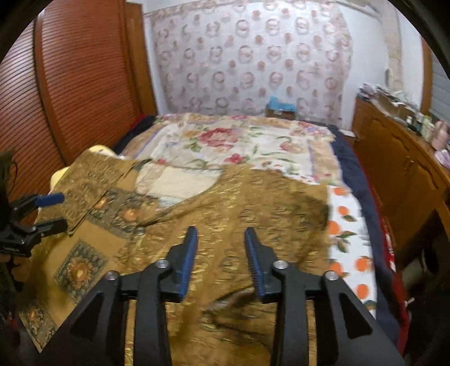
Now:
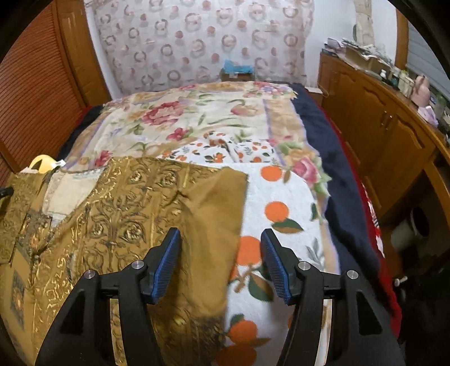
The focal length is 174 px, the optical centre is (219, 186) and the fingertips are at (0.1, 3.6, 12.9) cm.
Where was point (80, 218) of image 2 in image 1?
[207, 202]
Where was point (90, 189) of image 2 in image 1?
[210, 183]
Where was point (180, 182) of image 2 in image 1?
[290, 189]
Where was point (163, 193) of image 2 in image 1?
[279, 195]
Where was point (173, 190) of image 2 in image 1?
[285, 194]
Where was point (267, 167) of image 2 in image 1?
[336, 188]
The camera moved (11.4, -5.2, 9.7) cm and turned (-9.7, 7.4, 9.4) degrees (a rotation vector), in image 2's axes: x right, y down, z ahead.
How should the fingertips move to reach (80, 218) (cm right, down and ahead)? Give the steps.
Match in image 1: (207, 202)
Lens distortion: too large to triangulate
Depth ≈ 15.3 cm
Right of the camera ≈ -16.4 cm
Down from the camera ≈ 3.7 cm
From the fingertips = (right, down, depth) - fingertips = (-16.4, 3.7, 15.3) - (0.1, 3.6, 12.9) = (-16.5, 0.1, 2.4) cm
Would closing now pinch that exact spot? no
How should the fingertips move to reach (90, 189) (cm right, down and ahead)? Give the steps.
Match in image 1: (210, 183)
Lens distortion: too large to triangulate
Depth ≈ 18.3 cm
Right of the camera ≈ -17.1 cm
Down from the camera ≈ 0.4 cm
From the fingertips = (right, down, depth) - fingertips = (-17.1, 0.4, 18.3) - (0.1, 3.6, 12.9) = (-17.2, -3.2, 5.4) cm
Would closing now pinch that exact spot? no
